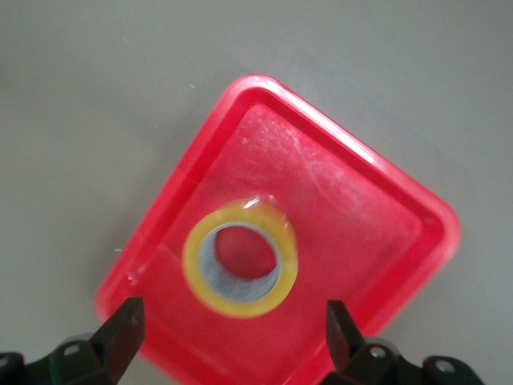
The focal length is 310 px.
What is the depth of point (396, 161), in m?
0.306
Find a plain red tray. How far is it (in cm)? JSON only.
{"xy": [377, 234], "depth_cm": 31.8}
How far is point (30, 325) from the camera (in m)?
0.403
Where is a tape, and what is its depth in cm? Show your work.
Position in the image: (232, 296)
Edge pixels: (182, 263), (297, 254)
Size in the image = sqrt((297 - 182)^2 + (263 - 254)^2) = 115 px
True size ≈ 11.1 cm
Depth = focal length * true size / size in the image = 310 * 11.1 / 115 = 29.9 cm
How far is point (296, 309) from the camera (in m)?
0.345
